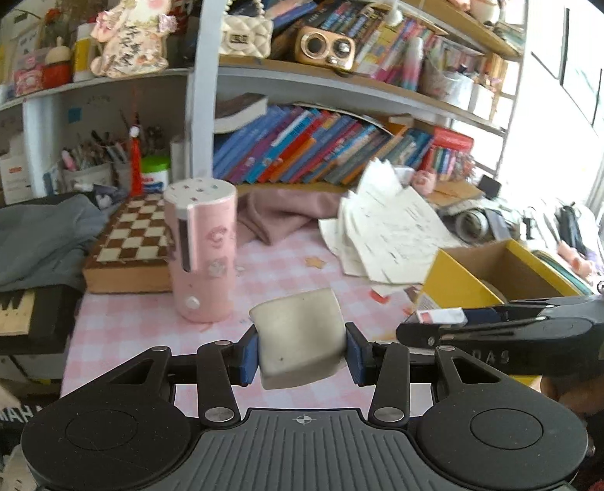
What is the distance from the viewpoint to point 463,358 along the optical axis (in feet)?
0.265

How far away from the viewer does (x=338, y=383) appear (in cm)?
29.9

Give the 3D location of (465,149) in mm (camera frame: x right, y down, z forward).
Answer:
(573, -345, 862)

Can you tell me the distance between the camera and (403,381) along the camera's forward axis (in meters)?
0.071

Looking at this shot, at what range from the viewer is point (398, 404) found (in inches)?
2.40

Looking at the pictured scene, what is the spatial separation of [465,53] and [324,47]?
1.781ft

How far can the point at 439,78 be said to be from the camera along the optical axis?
0.607 m

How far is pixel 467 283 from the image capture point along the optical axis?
31.6 centimetres

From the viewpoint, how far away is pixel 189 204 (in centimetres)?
26.5

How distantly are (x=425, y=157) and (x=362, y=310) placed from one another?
61.8cm

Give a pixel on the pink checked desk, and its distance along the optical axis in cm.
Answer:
(149,322), 33.0 cm

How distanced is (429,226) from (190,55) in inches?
26.49

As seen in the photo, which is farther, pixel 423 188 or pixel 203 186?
pixel 423 188

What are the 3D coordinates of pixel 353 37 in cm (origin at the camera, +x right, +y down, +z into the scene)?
(12.1, -50.3, 55.7)

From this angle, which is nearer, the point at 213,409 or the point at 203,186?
the point at 213,409

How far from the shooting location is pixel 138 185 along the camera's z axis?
1.710 ft

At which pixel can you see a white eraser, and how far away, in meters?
(298, 337), 0.130 meters

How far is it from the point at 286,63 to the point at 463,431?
59.8 cm
